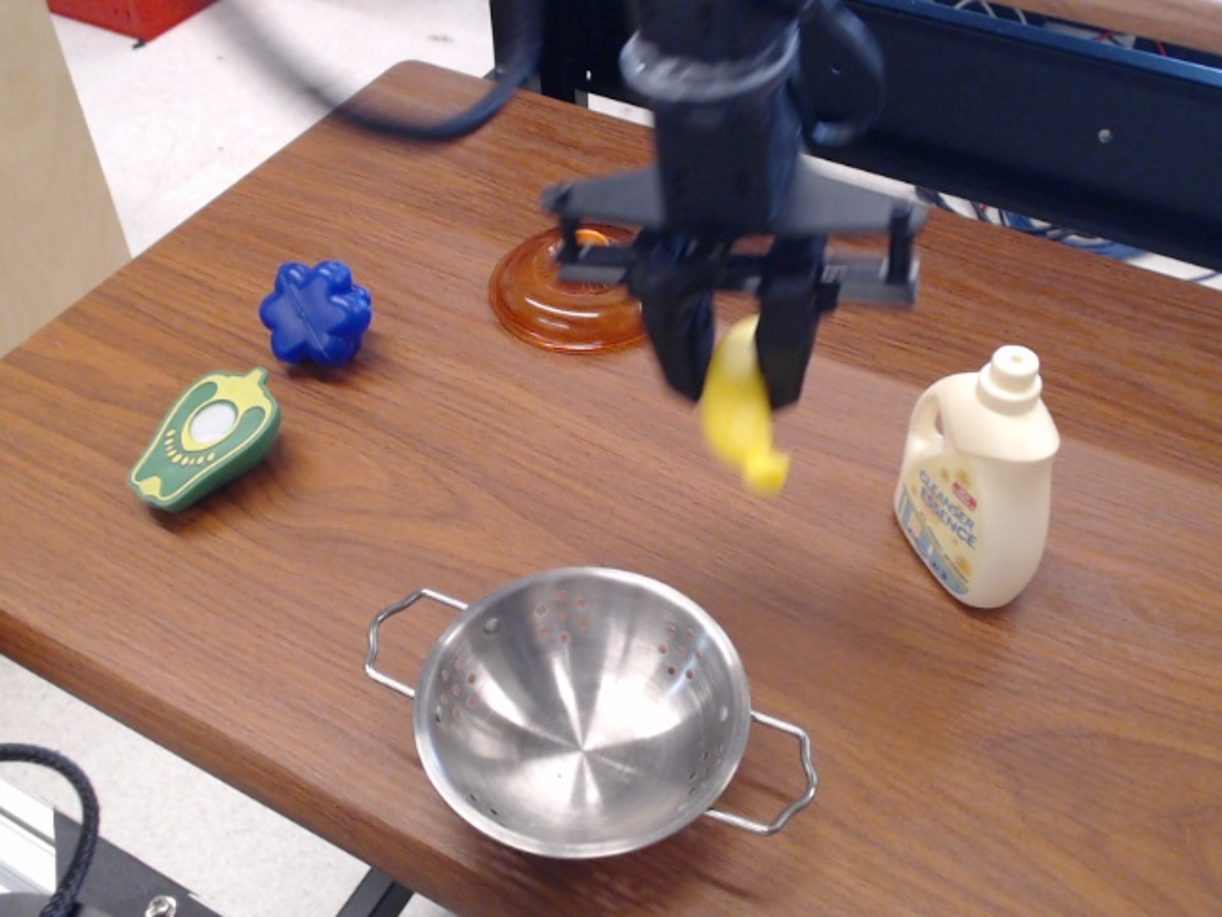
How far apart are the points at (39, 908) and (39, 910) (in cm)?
0.0
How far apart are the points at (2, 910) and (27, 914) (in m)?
0.006
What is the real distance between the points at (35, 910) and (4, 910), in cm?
0.7
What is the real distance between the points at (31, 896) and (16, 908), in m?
0.004
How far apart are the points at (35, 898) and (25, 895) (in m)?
0.003
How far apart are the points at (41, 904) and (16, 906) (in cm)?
0.5
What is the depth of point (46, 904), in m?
0.26
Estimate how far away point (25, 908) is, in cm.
25.6
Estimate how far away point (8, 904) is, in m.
0.26
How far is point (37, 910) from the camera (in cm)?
25.6
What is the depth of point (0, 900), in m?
0.26
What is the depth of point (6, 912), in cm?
25.6
